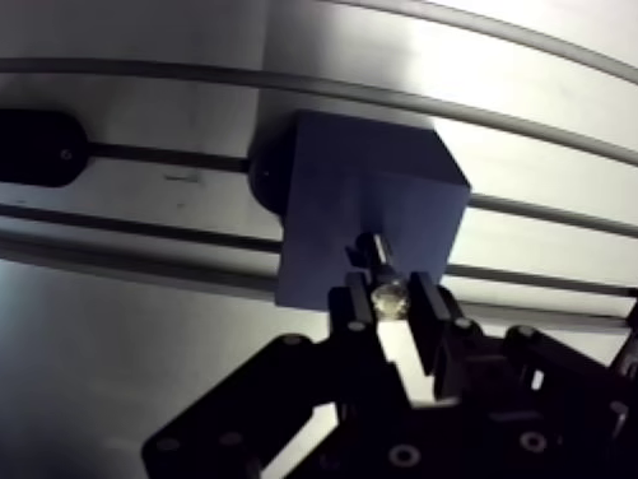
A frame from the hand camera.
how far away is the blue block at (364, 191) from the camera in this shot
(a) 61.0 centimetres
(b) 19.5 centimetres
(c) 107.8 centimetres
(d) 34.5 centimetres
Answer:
(b) 19.5 centimetres
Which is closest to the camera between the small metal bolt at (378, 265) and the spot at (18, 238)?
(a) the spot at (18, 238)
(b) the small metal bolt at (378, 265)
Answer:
(b) the small metal bolt at (378, 265)
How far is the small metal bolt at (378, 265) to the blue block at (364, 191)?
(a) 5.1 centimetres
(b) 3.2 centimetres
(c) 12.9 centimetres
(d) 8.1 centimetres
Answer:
(b) 3.2 centimetres
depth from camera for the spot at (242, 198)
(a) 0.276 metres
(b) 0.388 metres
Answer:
(a) 0.276 metres
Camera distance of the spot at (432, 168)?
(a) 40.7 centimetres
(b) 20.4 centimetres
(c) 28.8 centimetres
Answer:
(b) 20.4 centimetres
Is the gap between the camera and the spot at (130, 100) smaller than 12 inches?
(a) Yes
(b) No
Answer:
(a) Yes
